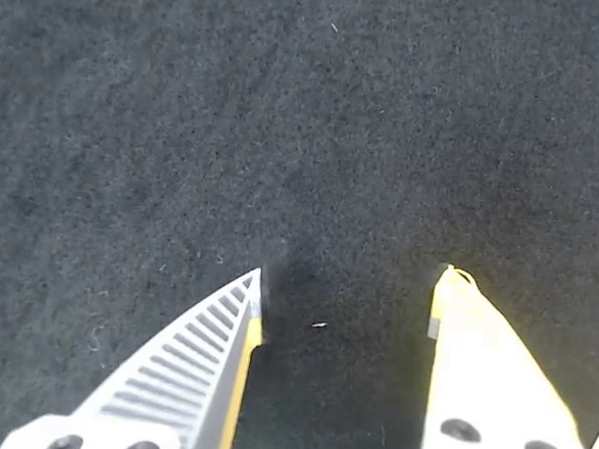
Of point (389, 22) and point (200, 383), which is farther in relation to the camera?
point (389, 22)

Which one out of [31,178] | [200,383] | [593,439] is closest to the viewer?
[200,383]

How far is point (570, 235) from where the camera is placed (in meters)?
0.16

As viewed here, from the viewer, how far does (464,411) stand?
0.257 ft

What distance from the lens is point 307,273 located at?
14.4 cm

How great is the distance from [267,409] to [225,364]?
2.05 inches

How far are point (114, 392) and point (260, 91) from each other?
9.6cm

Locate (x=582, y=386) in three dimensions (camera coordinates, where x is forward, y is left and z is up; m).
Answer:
(0.156, -0.093, -0.053)

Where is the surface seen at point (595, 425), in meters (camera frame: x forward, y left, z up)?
(0.156, -0.097, -0.066)

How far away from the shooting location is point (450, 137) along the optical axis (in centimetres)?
15.4

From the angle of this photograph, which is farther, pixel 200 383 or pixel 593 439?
pixel 593 439

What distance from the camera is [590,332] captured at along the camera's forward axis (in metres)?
0.16

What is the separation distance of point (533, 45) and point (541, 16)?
0.037 ft

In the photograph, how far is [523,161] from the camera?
0.516ft

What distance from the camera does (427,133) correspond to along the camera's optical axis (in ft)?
0.50

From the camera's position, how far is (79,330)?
0.435ft

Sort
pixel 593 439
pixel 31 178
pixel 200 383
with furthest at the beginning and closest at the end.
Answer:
pixel 593 439
pixel 31 178
pixel 200 383

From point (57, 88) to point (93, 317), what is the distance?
0.07 metres

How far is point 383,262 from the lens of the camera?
5.82 inches

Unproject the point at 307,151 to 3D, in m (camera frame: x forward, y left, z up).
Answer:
(0.146, -0.003, 0.023)

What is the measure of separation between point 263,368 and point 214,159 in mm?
65

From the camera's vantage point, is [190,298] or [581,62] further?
[581,62]

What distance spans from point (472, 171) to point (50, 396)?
0.14 metres
